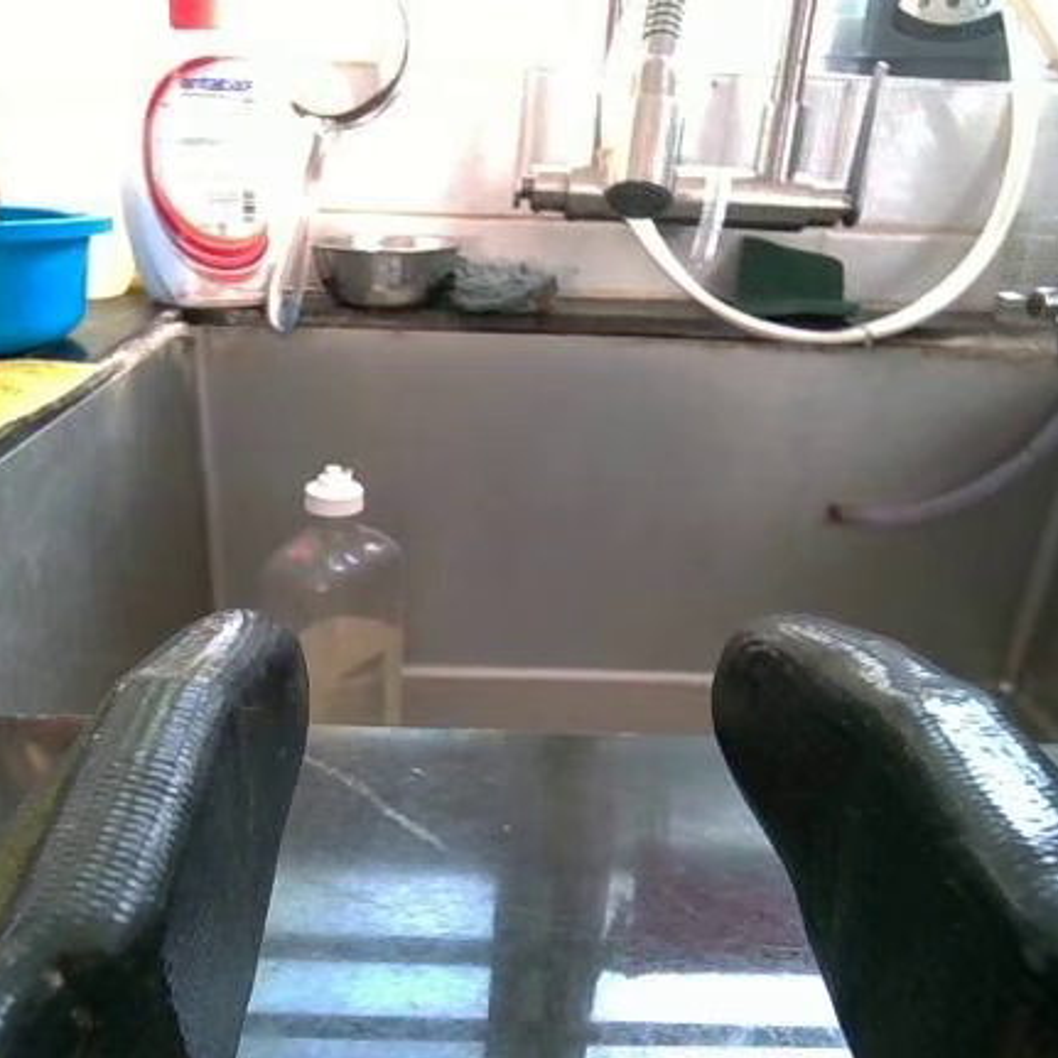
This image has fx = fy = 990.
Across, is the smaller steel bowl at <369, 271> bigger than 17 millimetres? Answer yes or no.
yes
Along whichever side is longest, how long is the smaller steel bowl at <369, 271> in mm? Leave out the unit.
71
